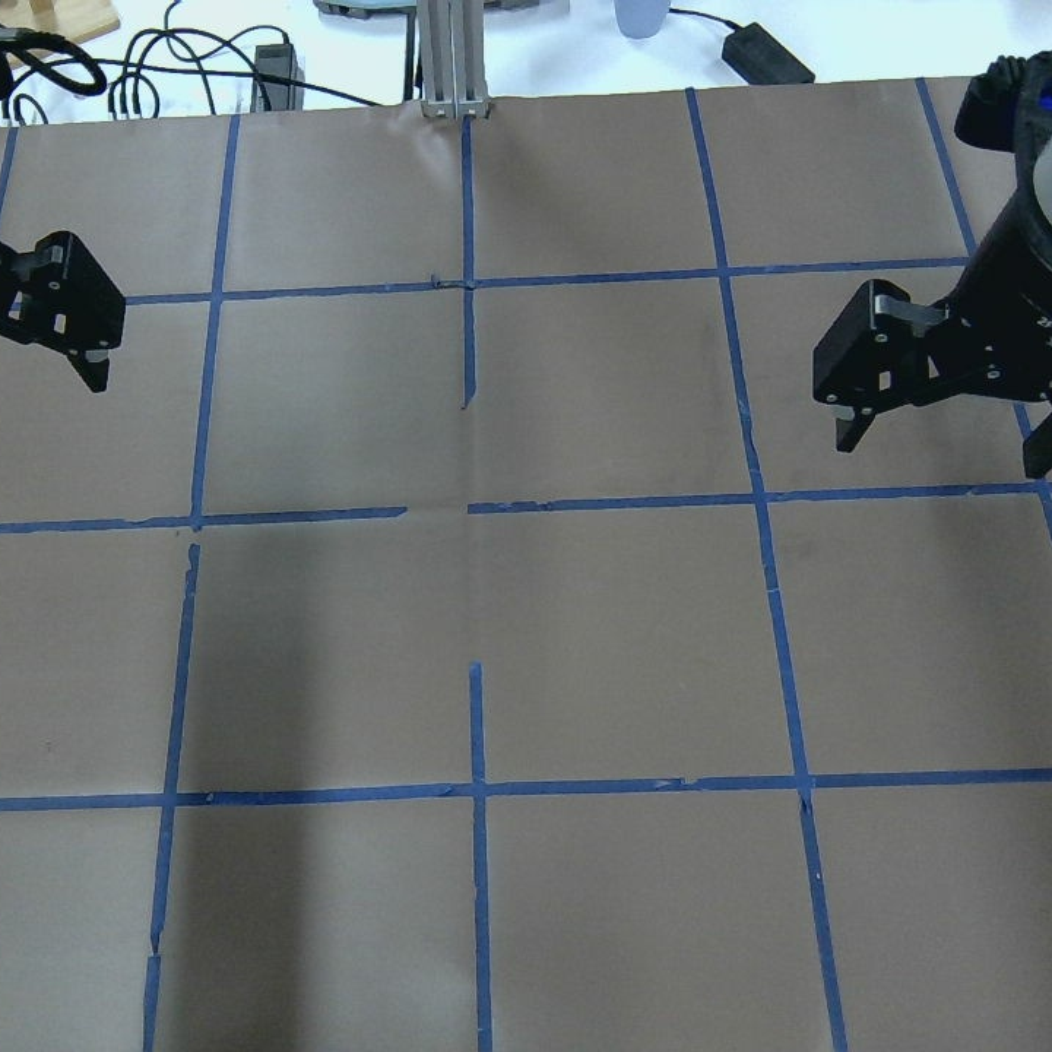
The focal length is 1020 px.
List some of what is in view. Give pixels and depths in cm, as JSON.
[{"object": "blue cup on desk", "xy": [636, 18], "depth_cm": 118.8}, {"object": "aluminium frame post", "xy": [452, 32], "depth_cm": 97.0}, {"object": "black power adapter", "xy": [278, 82], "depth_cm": 118.6}]
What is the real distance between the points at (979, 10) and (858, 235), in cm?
45.9
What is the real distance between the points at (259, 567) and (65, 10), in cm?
85.0
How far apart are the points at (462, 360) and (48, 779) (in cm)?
50.2
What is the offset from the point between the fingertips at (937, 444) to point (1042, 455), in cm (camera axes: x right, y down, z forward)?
4.1, 0.7, -2.0
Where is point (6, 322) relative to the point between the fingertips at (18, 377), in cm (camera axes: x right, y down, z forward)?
2.7, -1.5, -7.7
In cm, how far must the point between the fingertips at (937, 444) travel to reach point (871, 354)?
10.3
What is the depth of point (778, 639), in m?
0.823
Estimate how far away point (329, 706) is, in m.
0.818
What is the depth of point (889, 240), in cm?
97.5
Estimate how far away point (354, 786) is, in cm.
79.1
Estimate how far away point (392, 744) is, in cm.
80.3
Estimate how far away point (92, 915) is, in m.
0.764
